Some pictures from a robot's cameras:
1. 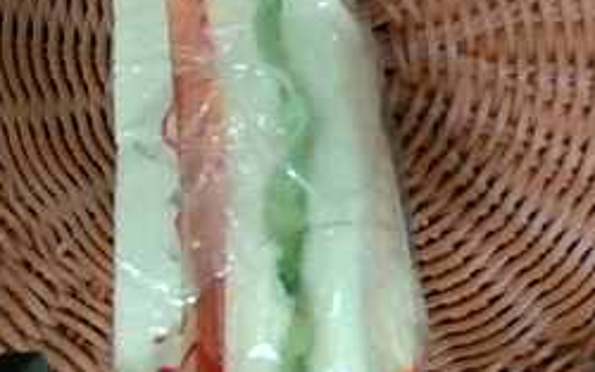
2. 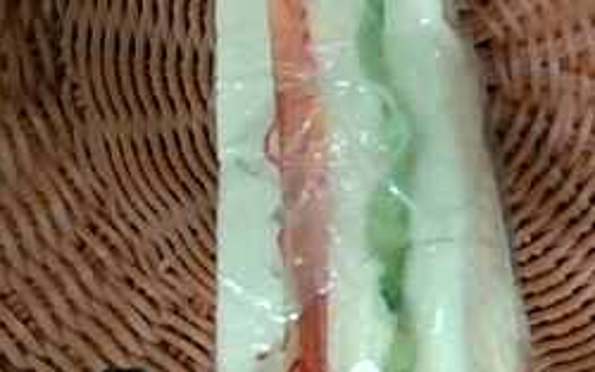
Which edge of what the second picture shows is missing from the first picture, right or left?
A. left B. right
A.
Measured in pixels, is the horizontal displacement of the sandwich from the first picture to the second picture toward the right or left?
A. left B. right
B.
